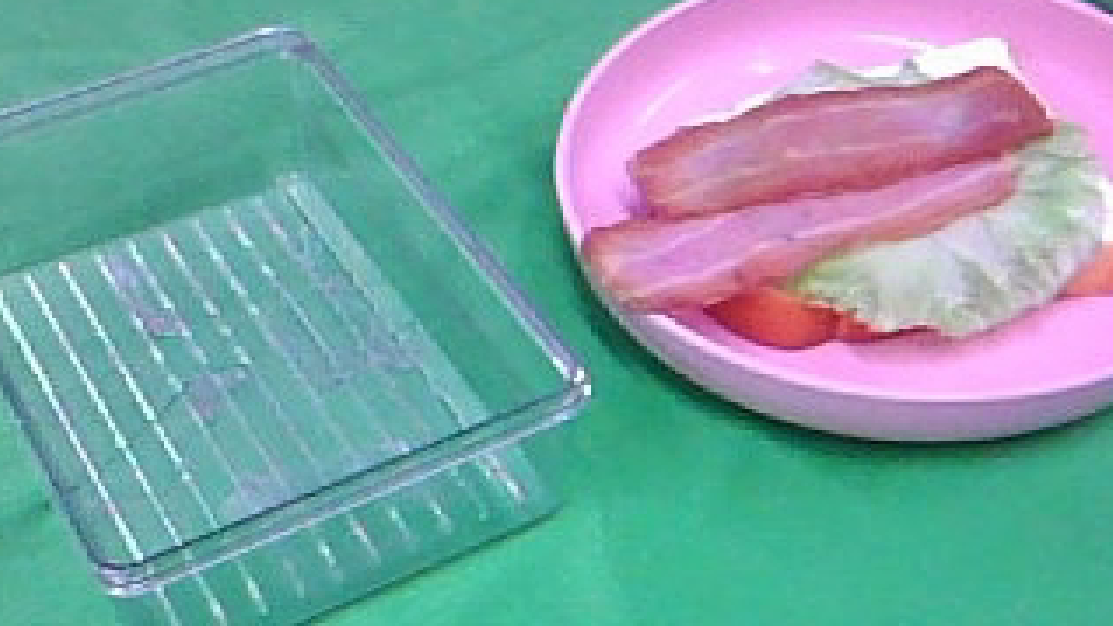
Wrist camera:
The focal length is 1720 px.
the bacon @ (827, 138) longest visible dimension ... 4.9 inches.
the bacon @ (827, 138) depth value ... 20.7 inches.
